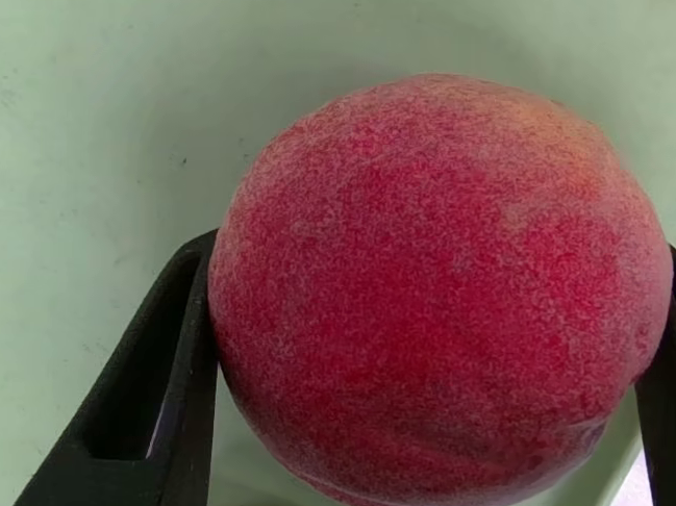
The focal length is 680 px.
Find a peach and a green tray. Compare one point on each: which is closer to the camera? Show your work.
Peach: at (443, 260), depth ≈ 8.3 cm
Green tray: at (3, 78), depth ≈ 15.1 cm
Compare the depths: 8.3 < 15.1
Closer: peach
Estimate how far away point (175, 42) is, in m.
0.147
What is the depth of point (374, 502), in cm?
9.6
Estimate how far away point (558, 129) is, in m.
0.090
